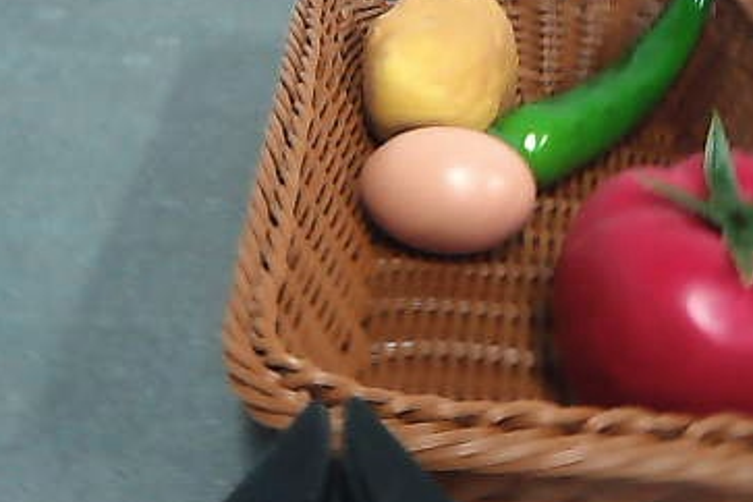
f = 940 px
Question: Would the glossy red tomato located at (710, 299) need a longer hook than the yellow oval fruit located at (438, 61) to pull it in to the camera?
Answer: no

Question: If the image were rotated 180 degrees, which side of the egg located at (447, 189) would the green chili pepper located at (623, 81) be on, right or left?
Answer: left

Question: When painting this scene from back to front, would the yellow oval fruit located at (438, 61) be painted before the glossy red tomato located at (710, 299)?
Answer: yes

Question: Would the horizontal pixel coordinate of the centre be smaller than that of the glossy red tomato located at (710, 299)?
Answer: yes

Question: Seen from the wrist camera, if a straight sideways move brings the gripper against the green chili pepper located at (623, 81), which side of the green chili pepper located at (623, 81), right or left, stays untouched?
Answer: right

